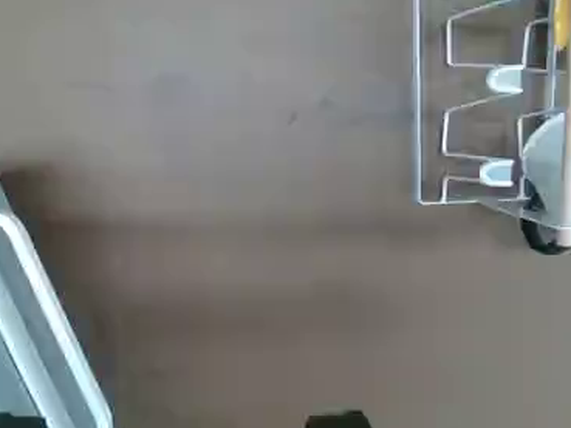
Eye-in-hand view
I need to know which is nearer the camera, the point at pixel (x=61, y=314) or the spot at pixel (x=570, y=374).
Closer: the point at pixel (x=61, y=314)
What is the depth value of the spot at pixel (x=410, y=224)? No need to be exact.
The spot at pixel (x=410, y=224) sits about 63 centimeters away.
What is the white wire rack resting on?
The wire rack is resting on a plain brownish-grey surface.
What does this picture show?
It shows a mostly bare brownish-grey surface with part of a white wire rack holding a few items at the upper right and the edge of a pale grey, tray-like object at the lower left.
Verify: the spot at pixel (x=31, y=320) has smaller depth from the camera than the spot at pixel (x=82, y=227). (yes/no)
Yes
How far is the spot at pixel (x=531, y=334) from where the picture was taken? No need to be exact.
Its depth is about 66 centimeters.
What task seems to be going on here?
Possibly loading or unloading a dish rack
